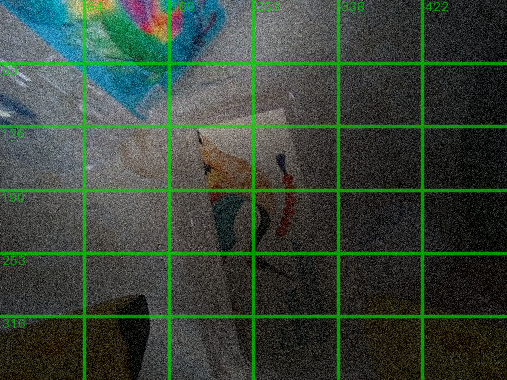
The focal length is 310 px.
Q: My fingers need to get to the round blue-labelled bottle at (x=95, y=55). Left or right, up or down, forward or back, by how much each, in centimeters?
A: left: 4.5, up: 7.0, forward: 2.6
